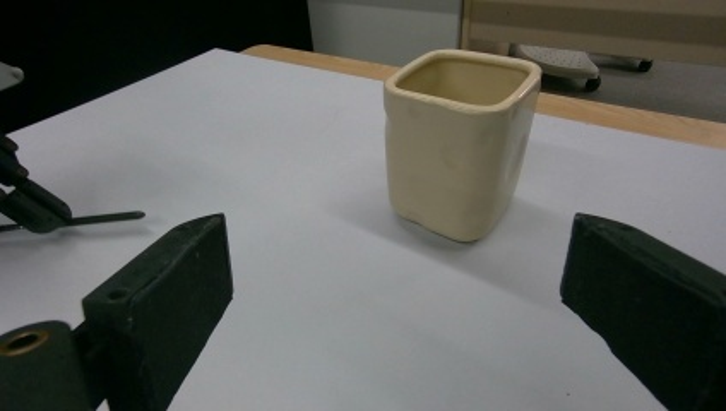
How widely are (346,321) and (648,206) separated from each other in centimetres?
24.1

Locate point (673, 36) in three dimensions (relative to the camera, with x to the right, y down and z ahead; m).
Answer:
(0.922, -0.501, 1.090)

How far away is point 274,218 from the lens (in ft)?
0.998

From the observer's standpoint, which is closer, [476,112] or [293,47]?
[476,112]

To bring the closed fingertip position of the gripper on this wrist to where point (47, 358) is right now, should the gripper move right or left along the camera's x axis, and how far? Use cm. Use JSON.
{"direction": "left", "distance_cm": 5.3}

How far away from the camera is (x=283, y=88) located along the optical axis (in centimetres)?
50.3

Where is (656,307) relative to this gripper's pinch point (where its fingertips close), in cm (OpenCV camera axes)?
(4.7, 1.1, -4.2)

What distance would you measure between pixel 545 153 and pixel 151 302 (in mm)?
350

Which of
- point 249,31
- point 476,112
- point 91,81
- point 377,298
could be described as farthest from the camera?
point 249,31

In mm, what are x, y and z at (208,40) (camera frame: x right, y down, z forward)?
(-528, -572, 1271)

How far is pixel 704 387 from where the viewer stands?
6.2cm

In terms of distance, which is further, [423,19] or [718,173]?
[423,19]

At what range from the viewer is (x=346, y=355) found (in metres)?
0.211

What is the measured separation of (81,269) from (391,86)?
0.267 m

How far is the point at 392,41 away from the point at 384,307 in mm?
1551

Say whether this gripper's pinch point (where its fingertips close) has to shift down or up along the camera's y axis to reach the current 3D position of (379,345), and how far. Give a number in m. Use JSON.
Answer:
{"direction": "down", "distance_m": 0.072}

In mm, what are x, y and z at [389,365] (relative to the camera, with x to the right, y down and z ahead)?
(15, 88, 204)

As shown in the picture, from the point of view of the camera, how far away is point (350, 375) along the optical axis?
20.1 cm

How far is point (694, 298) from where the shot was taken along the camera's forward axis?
0.063 m

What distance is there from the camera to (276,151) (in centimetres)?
38.3

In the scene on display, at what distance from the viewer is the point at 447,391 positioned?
19.1 centimetres

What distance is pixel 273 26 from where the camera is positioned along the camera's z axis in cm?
145.8

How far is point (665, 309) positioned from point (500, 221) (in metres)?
0.217

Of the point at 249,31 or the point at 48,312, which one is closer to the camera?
the point at 48,312

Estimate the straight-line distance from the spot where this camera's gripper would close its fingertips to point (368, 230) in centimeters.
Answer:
17.2

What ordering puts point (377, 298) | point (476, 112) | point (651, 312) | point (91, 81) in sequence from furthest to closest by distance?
point (91, 81)
point (377, 298)
point (476, 112)
point (651, 312)

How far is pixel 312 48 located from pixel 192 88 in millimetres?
1234
